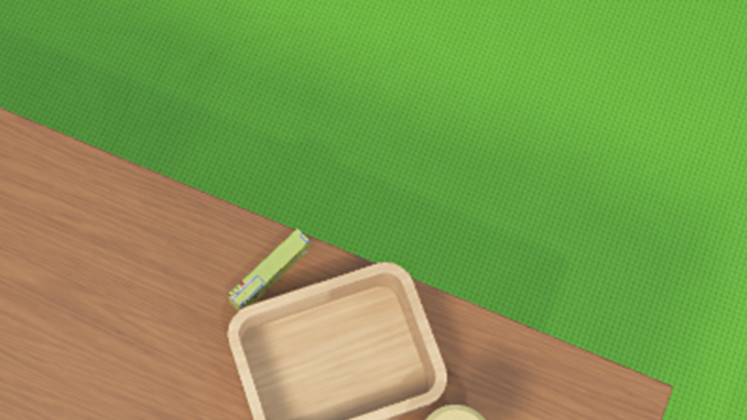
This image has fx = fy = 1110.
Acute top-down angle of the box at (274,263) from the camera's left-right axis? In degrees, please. 45 degrees
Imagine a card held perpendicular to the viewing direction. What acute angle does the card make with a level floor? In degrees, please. 16 degrees
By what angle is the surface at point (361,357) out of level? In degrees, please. 0 degrees
